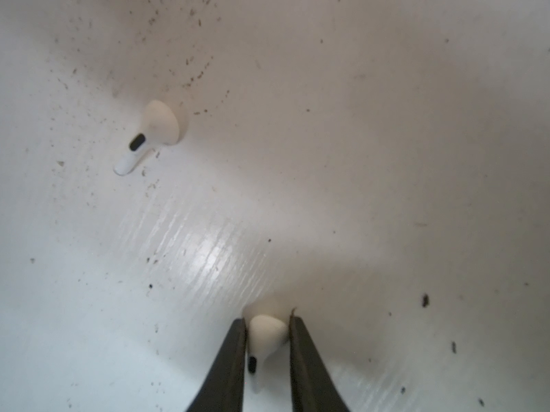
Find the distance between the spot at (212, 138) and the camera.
roughly 0.090 m

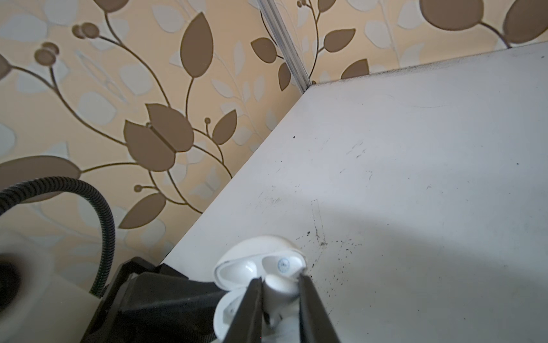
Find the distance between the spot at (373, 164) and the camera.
roughly 0.364 m

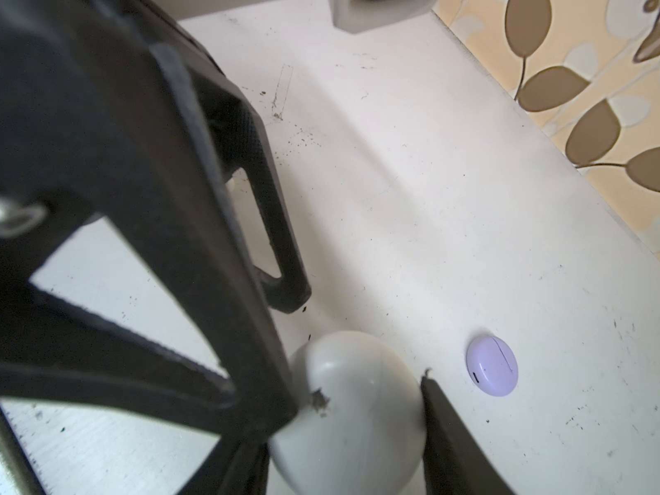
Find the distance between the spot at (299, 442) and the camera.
roughly 0.080 m

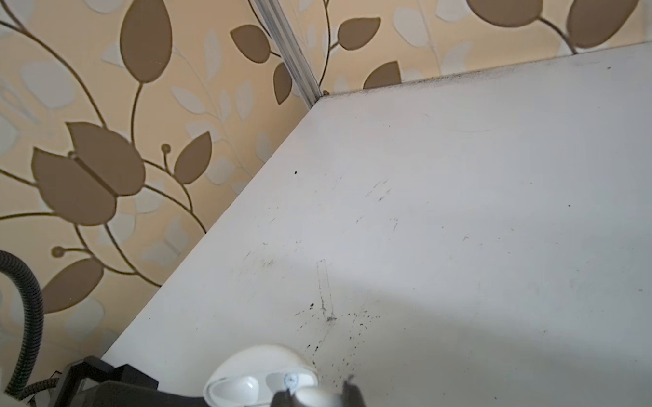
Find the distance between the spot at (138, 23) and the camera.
roughly 0.550 m

